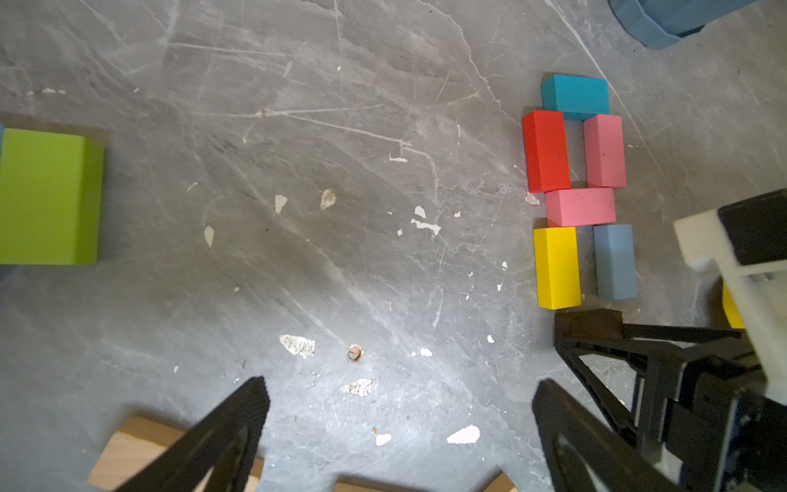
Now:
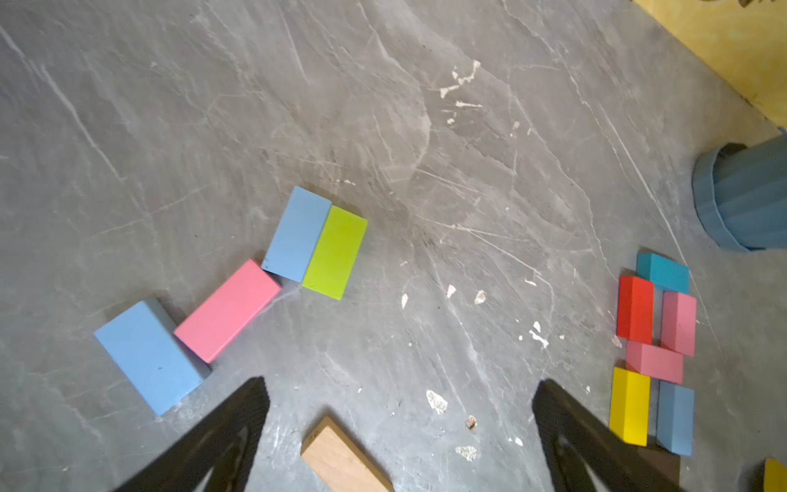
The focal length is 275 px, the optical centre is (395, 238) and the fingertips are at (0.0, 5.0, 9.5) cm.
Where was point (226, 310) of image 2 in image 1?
out of view
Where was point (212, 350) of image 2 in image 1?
out of view
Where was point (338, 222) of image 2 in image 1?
[22, 151]
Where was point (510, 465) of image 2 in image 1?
[420, 381]
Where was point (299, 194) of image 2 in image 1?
out of view
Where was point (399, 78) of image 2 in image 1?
out of view
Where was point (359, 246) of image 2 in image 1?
[90, 181]
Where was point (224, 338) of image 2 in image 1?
out of view
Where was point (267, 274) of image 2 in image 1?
out of view
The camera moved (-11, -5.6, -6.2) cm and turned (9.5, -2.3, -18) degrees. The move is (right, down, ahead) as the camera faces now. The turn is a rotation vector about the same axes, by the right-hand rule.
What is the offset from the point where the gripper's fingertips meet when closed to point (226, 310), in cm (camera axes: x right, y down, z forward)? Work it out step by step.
Same point in image 1: out of view, so can't triangulate
Depth: about 18.1 cm
Right of the camera: about -11.2 cm
Down from the camera: about 4.5 cm
Offset = (right, down, depth) - fingertips = (-11.2, 4.5, 18.1) - (0.0, 5.0, 9.5) = (-11.2, -0.5, 8.6) cm
Between the fingers? no
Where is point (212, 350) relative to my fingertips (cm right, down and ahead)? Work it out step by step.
Same point in image 1: out of view, so can't triangulate
Depth: about 17.6 cm
Right of the camera: about -11.7 cm
Down from the camera: about 6.7 cm
Offset = (right, down, depth) - fingertips = (-11.7, 6.7, 17.6) - (0.0, 5.0, 9.5) = (-11.7, 1.7, 8.1) cm
Between the fingers? no
